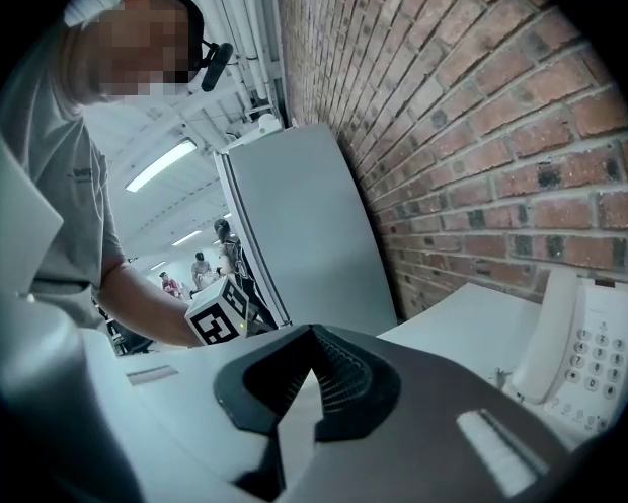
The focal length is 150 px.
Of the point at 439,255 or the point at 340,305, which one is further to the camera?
the point at 340,305

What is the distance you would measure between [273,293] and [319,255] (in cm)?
25.2

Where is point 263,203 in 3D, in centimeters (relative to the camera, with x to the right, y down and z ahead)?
(-20.6, -19.7, 59.4)

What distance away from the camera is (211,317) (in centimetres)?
16.9

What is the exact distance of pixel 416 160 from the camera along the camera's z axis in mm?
338

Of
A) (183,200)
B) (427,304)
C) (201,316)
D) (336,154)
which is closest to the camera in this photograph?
(201,316)

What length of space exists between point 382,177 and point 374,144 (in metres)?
0.13

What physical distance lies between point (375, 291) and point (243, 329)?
24.56 inches

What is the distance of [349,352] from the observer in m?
0.07

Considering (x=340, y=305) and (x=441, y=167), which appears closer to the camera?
(x=441, y=167)

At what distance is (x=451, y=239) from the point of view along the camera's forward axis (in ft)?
1.08

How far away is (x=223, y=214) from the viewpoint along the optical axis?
4048 mm

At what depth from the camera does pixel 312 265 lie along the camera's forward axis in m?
0.63

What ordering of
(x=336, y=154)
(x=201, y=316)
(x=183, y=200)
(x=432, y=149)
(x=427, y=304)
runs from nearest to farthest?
1. (x=201, y=316)
2. (x=432, y=149)
3. (x=427, y=304)
4. (x=336, y=154)
5. (x=183, y=200)

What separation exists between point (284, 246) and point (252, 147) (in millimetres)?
467

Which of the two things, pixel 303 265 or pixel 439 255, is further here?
pixel 303 265

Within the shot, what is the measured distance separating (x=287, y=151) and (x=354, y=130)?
305 mm

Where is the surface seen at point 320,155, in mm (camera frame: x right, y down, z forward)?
(29, -421, 606)

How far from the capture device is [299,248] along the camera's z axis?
2.037 ft

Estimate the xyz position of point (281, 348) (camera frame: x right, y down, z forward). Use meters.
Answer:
(-0.017, 0.050, 0.071)

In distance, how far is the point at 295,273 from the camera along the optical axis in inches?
24.62

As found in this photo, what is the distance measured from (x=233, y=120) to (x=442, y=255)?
105.82 inches

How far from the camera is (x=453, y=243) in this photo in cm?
32.5
